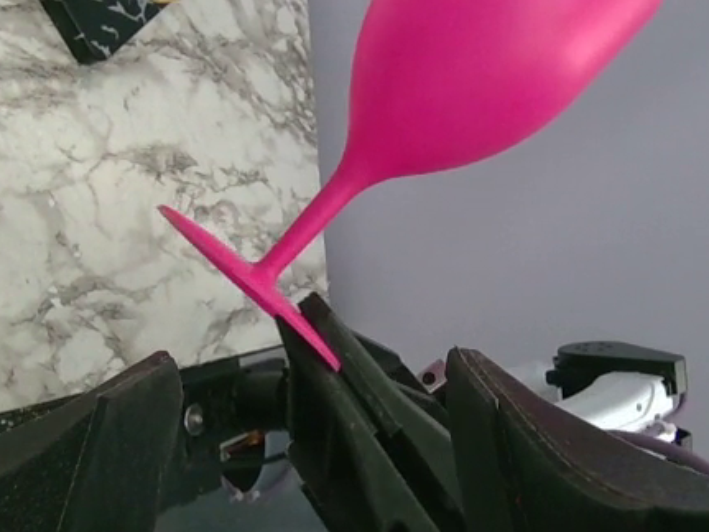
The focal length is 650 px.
nearer item, the spot at pixel (453,262) vs the spot at pixel (104,218): the spot at pixel (104,218)
the spot at pixel (157,40) z-depth: 63 centimetres
depth to the spot at pixel (10,468): 8 centimetres
